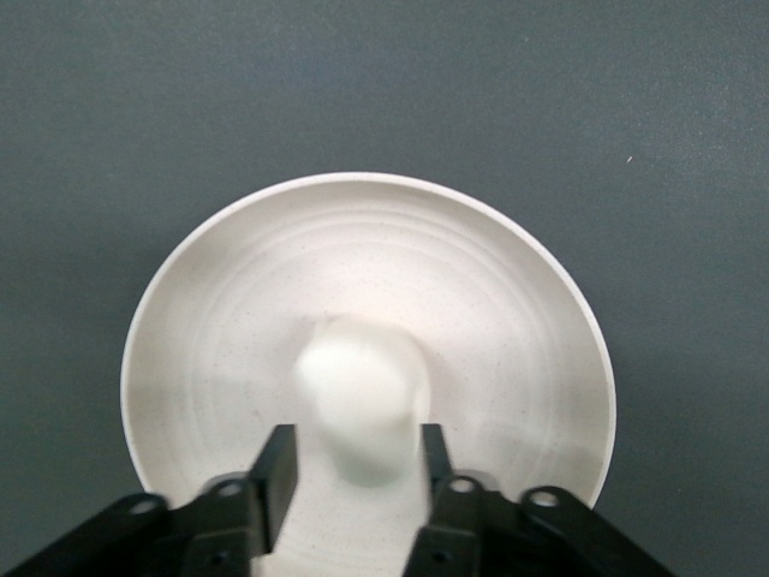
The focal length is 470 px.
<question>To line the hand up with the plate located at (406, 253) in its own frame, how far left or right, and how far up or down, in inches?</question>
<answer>Go 0.7 inches to the right and 3.0 inches up.</answer>
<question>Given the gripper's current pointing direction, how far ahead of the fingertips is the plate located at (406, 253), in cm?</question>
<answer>3.1 centimeters more.</answer>
